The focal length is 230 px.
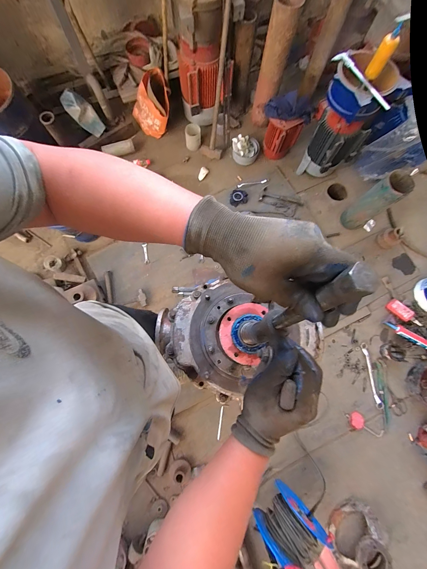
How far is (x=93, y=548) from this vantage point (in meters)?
0.196

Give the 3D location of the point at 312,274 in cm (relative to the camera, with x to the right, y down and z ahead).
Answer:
(9.2, -0.9, 21.5)

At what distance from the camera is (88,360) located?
29.8 cm

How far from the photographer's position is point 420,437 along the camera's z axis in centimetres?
125.4

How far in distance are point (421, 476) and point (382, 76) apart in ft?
7.230

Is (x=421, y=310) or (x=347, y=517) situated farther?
(x=421, y=310)

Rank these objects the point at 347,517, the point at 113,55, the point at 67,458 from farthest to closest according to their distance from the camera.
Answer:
the point at 113,55, the point at 347,517, the point at 67,458

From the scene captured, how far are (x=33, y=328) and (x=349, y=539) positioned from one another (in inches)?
68.21

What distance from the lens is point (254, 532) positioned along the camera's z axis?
1235 mm

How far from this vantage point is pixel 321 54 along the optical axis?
5.157 ft

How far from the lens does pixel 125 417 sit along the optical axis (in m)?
0.305

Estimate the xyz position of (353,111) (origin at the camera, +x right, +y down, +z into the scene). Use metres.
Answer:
(0.758, -0.935, 1.238)

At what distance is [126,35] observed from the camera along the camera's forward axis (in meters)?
1.616

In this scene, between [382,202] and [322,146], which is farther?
[322,146]

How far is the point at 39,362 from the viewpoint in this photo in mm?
237

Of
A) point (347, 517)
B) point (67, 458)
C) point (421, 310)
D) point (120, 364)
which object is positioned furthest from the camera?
point (421, 310)

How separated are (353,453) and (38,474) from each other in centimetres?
163.9

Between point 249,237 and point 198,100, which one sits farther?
point 198,100

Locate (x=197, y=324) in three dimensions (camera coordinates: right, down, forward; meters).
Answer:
(-0.048, 0.121, 0.703)

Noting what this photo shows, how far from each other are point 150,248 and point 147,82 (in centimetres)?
100.7

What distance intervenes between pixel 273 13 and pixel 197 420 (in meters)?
2.250

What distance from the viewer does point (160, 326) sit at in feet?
2.833

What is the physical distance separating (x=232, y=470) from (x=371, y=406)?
1.434m
